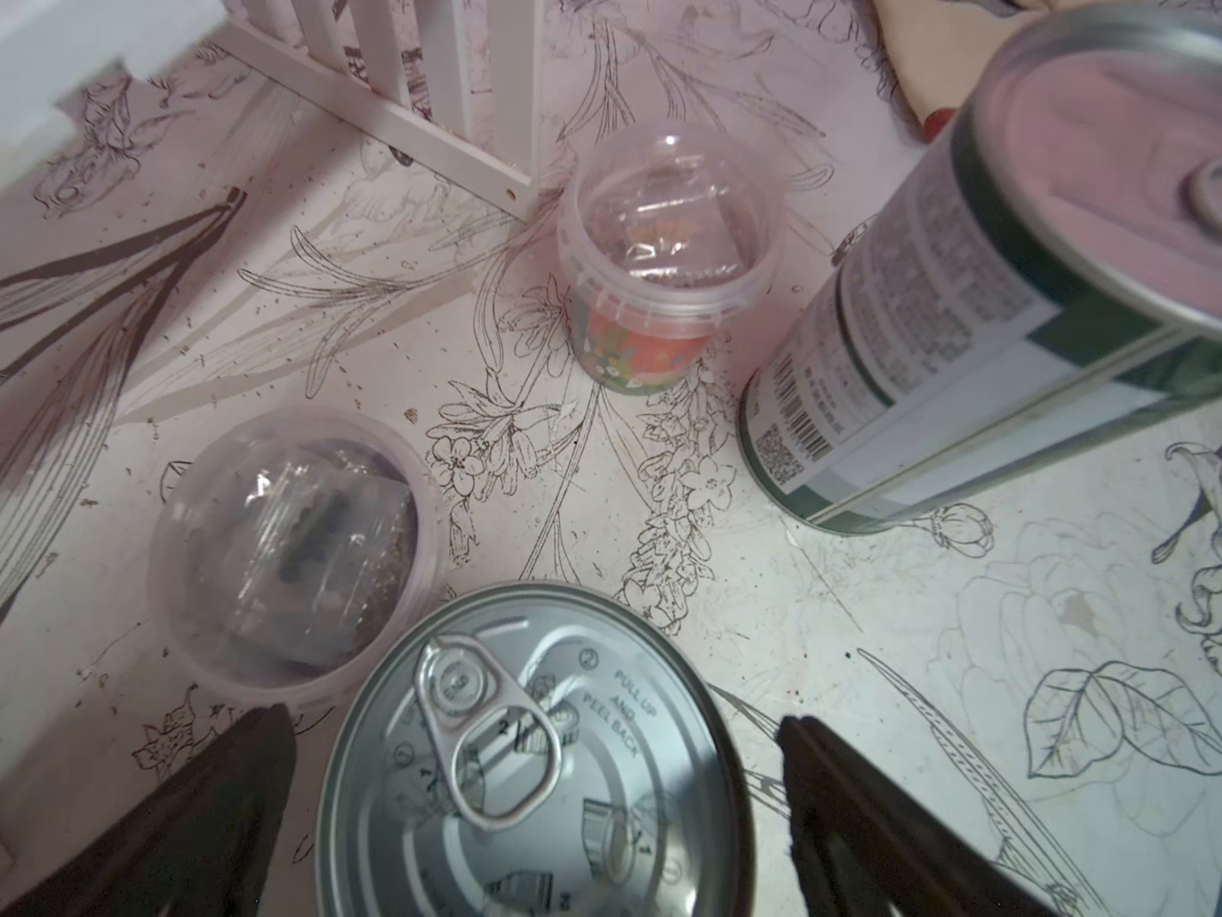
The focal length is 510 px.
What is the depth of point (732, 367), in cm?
21.2
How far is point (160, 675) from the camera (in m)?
0.17
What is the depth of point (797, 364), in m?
0.15
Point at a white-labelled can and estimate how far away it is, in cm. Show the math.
Pixel: (949, 306)
Endpoints: (960, 111), (1091, 445)
Size in the image = √((1091 − 960)² + (445 − 111)²) = 359 px
Actual size ≈ 6.6 cm
Depth = focal length × actual size / size in the image = 510 × 6.6 / 359 = 9.4 cm
